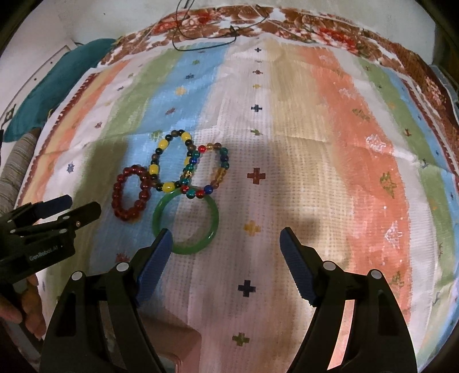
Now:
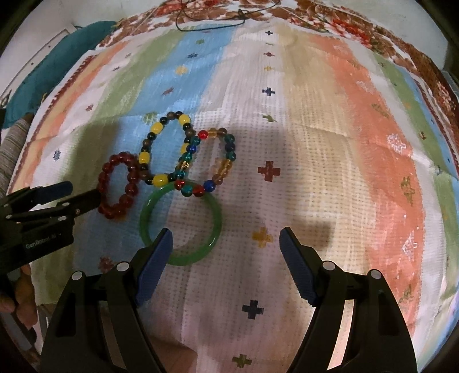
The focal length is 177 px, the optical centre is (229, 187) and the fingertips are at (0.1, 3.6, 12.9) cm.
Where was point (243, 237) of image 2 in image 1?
[236, 229]
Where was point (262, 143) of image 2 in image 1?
[250, 154]
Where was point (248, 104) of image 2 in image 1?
[238, 120]
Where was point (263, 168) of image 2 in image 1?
[251, 173]
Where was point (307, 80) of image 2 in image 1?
[290, 94]
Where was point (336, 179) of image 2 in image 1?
[313, 179]
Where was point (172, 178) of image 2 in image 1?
[178, 184]
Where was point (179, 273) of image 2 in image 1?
[186, 261]
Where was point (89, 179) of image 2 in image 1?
[104, 189]
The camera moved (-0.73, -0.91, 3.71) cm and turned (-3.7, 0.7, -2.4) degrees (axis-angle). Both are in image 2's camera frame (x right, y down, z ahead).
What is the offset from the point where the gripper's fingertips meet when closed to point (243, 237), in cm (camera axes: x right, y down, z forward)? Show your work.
Same point in image 1: (236, 229)
Lens distortion: small
Corrected for the turn = (236, 229) rotated by (3.7, -0.7, 2.4) degrees = (232, 217)
Disparity in y = 217 - 237 = -20 px
Pixels from centre = 217 - 187 = 30 px
Depth = (focal length * move down - pixels from centre * move ahead) / disparity = (177 * (-0.91) - 30 * 3.71) / (-20) = (-161.07 - 111.3) / (-20) = -272.37 / (-20) = 13.6 cm
Right of the camera = (x - centre x) * depth / focal length = (243 - 229) * 13.6 / 177 = 1.1 cm
Down from the camera = (y - centre y) * depth / focal length = (237 - 187) * 13.6 / 177 = 3.8 cm
Offset = (right, down, depth) - fingertips = (1.1, 3.8, 13.6) - (0.1, 3.6, 12.9) = (1.0, 0.2, 0.7) cm
Is that point where the fingertips would close? maybe
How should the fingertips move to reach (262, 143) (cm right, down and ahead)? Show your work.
Same point in image 1: (250, 154)
Lens distortion: small
Corrected for the turn = (250, 154) rotated by (3.7, -0.7, 2.4) degrees = (250, 143)
Disparity in x = 250 - 262 = -12 px
Pixels from centre = 250 - 229 = 21 px
Depth = (focal length * move right - pixels from centre * move ahead) / disparity = (177 * (-0.73) - 21 * 3.71) / (-12) = (-129.21 - 77.91) / (-12) = -207.12 / (-12) = 17.3 cm
Right of the camera: about 3.4 cm
Down from the camera: about -4.4 cm
Offset = (right, down, depth) - fingertips = (3.4, -4.4, 17.3) - (0.1, 3.6, 12.9) = (3.3, -8.0, 4.4) cm
Is that point where the fingertips would close? no
